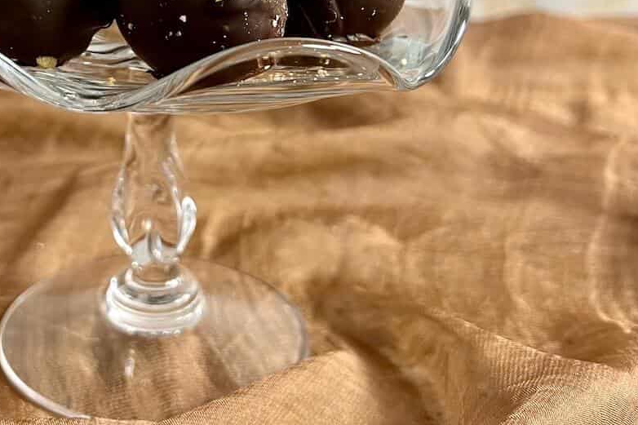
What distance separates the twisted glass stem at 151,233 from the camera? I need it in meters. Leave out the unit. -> 0.511
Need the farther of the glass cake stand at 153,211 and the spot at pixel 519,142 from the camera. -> spot at pixel 519,142
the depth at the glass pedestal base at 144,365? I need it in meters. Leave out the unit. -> 0.494
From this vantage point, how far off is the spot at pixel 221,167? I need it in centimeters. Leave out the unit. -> 60.1
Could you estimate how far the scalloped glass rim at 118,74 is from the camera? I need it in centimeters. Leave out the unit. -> 47.7
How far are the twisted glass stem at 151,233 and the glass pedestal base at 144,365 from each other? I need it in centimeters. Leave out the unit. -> 3.7
